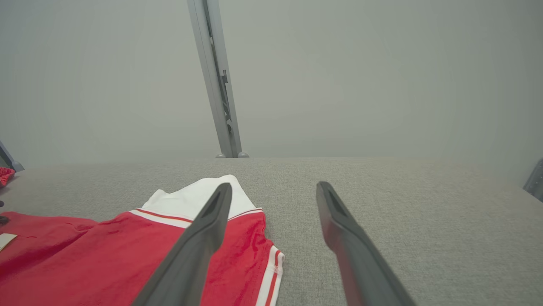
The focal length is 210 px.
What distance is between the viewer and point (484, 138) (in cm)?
61.0

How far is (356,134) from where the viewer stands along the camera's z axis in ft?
2.14

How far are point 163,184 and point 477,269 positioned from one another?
1.288 feet

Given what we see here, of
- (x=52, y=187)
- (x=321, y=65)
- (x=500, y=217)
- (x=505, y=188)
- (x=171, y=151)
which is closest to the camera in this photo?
(x=500, y=217)

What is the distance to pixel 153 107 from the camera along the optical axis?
675 mm

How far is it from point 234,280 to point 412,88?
64.2cm

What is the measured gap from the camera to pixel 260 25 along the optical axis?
1.774 feet

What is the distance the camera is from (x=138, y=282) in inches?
6.73

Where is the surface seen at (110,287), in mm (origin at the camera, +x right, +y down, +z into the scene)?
(-136, 113, 170)

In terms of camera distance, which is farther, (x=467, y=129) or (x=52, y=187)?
(x=467, y=129)

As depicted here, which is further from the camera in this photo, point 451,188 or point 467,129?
point 467,129

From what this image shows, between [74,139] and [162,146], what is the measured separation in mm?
361

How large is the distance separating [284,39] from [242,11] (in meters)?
0.13

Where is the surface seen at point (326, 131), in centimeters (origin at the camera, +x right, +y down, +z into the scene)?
(17.1, -6.8, 66.0)

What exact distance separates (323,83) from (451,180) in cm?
39.2

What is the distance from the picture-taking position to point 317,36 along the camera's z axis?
538 mm

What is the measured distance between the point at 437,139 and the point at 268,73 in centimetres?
54.7

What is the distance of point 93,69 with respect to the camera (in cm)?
63.1

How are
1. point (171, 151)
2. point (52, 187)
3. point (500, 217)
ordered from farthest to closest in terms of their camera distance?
1. point (171, 151)
2. point (52, 187)
3. point (500, 217)

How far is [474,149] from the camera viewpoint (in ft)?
2.06

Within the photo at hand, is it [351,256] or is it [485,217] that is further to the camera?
[485,217]

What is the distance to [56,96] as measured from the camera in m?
0.69

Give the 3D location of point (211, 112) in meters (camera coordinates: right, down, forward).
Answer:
(-0.190, -0.128, 0.667)
